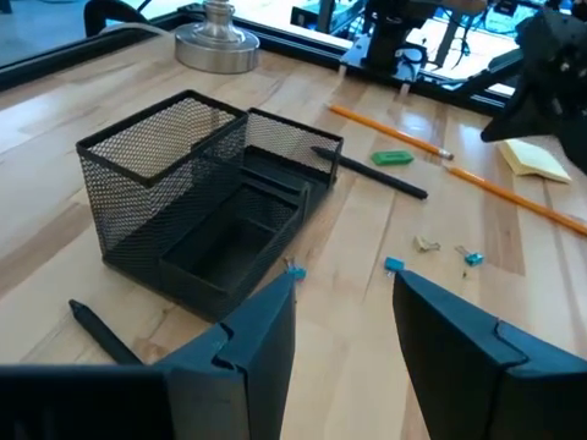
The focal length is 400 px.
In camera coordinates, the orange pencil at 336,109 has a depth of 0.545 meters.
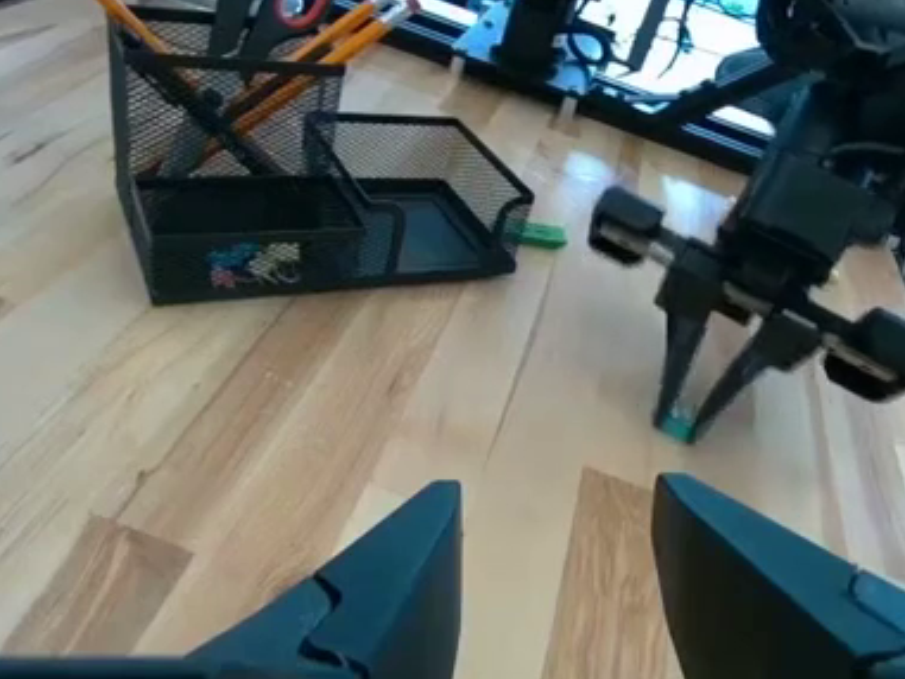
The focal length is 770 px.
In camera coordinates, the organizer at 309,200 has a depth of 0.429 meters.
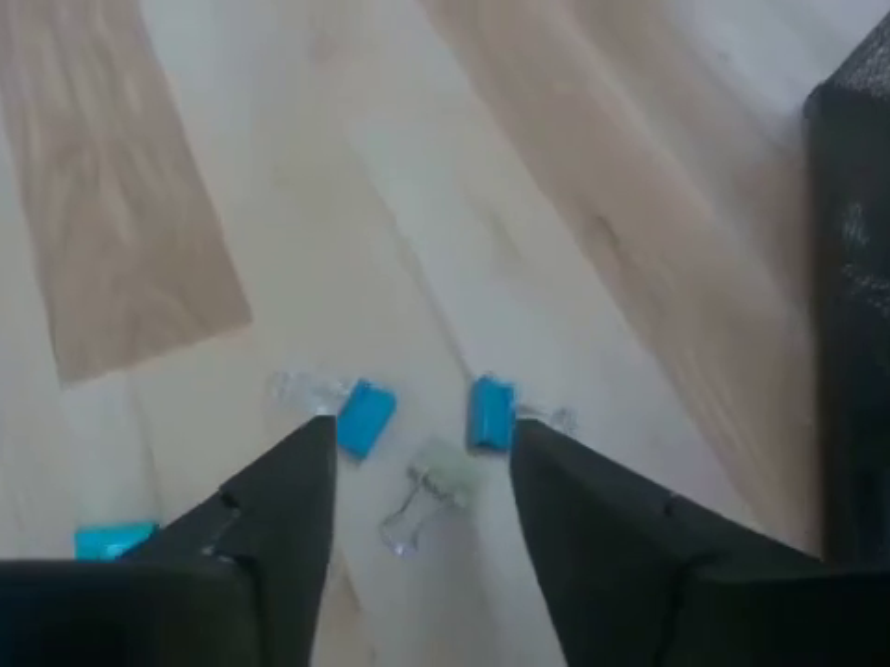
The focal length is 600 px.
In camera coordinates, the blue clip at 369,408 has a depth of 0.136 meters.
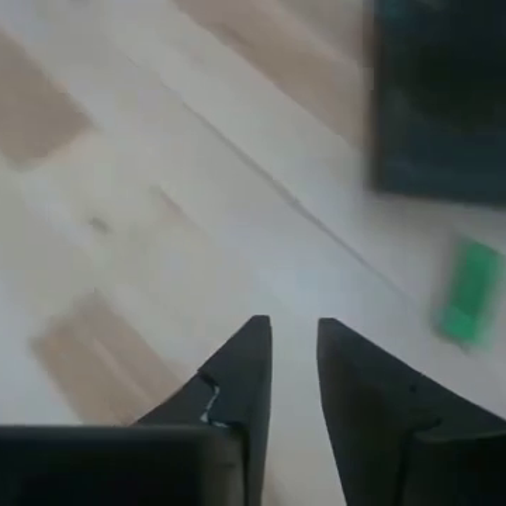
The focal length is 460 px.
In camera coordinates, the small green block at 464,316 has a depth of 0.196 meters.
